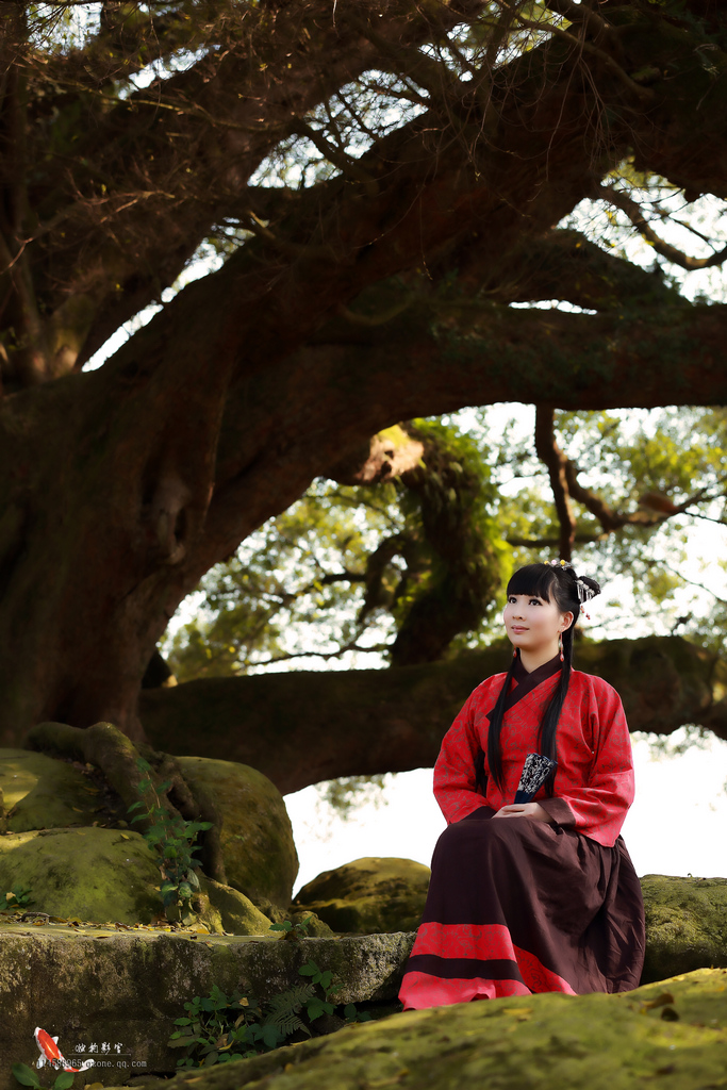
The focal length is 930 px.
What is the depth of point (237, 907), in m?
4.492
